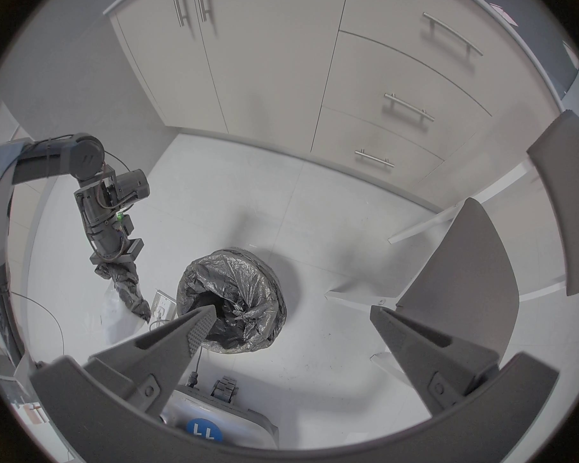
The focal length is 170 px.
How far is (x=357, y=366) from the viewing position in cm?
51.0

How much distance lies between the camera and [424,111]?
0.970 ft

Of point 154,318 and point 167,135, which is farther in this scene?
point 167,135

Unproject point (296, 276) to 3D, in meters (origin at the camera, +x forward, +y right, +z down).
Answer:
(0.604, 0.025, 0.167)

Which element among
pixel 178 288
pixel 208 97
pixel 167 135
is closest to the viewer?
pixel 178 288

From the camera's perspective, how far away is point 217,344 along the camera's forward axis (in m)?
0.31

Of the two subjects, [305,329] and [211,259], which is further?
[305,329]

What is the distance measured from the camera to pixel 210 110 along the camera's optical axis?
1.728 ft

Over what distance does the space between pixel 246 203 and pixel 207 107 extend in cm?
43.3

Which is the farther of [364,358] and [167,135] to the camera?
[167,135]

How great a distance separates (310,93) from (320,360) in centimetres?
89.0

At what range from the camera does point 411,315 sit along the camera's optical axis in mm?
176

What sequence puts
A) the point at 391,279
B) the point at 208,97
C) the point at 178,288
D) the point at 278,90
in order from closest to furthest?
the point at 178,288 < the point at 278,90 < the point at 208,97 < the point at 391,279

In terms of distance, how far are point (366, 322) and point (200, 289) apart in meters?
0.59

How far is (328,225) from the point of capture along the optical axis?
66.7 centimetres

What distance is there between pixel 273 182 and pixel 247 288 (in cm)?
48.9

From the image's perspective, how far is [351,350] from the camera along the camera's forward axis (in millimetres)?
531

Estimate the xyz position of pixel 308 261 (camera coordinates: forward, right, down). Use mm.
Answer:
(623, 73, 114)

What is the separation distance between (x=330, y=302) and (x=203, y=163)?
33.27 inches

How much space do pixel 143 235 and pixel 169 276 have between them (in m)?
0.25

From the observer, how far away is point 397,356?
62 mm

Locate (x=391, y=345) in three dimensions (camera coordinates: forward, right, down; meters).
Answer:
(0.068, 0.054, 0.060)

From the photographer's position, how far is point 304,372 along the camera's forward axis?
50.1 cm
